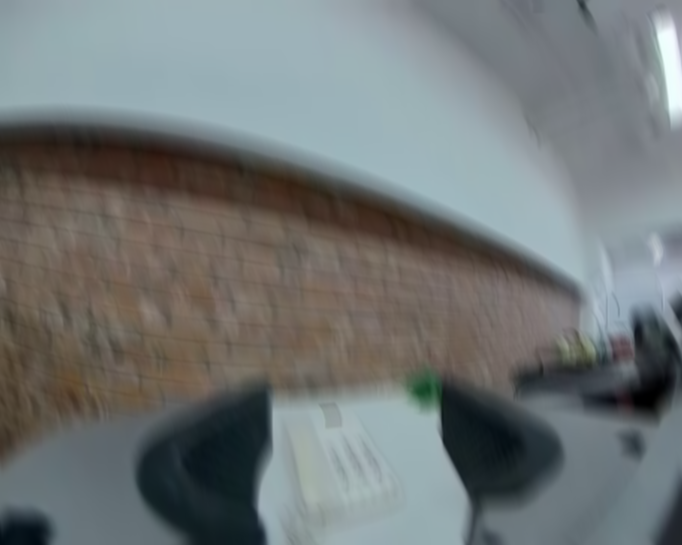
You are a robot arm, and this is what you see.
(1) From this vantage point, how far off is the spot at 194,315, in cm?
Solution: 53.7
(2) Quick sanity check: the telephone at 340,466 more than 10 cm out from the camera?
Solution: Yes
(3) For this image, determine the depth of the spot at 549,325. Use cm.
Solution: 144.1
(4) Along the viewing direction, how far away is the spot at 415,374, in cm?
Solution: 79.7
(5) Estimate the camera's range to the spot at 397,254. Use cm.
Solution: 81.9
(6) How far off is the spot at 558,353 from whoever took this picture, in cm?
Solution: 126.8
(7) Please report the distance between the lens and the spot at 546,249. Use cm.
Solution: 120.0
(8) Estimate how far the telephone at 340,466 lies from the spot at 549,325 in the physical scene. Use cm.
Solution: 211.1
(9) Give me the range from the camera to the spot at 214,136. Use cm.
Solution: 48.5
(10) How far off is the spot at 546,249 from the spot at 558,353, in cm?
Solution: 86.7
